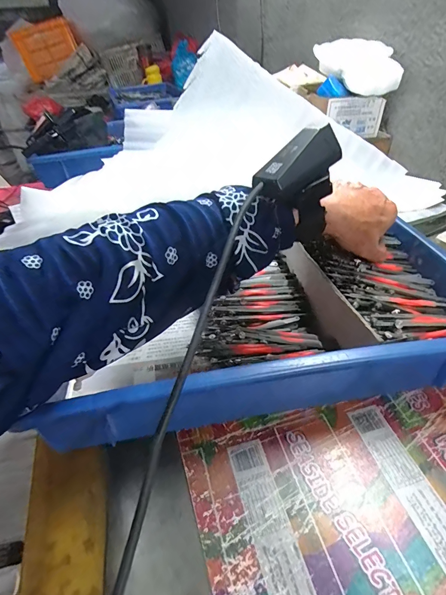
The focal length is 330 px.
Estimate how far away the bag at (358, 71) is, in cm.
58.0
